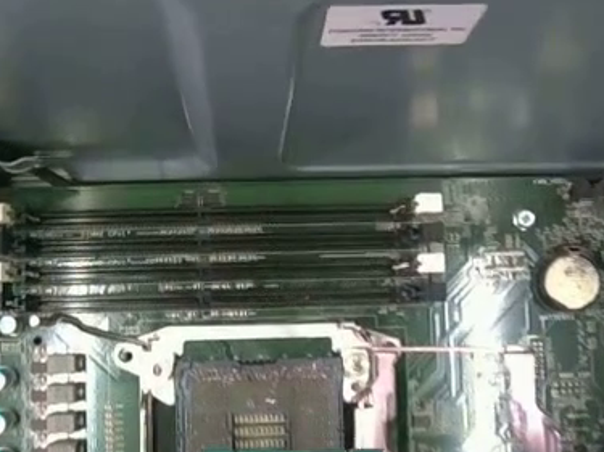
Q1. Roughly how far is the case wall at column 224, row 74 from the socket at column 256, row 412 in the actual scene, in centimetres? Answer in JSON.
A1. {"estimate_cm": 12.3}

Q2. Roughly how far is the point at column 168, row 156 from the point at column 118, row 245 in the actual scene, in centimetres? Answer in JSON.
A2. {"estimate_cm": 4.1}

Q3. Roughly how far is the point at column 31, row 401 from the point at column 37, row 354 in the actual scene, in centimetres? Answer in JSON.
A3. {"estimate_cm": 1.7}

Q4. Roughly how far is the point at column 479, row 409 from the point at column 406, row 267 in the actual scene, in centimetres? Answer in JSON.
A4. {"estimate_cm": 5.8}

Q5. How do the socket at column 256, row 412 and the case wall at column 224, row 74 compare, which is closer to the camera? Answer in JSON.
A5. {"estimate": "case wall"}

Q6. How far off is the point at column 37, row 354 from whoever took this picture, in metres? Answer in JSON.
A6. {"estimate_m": 0.220}

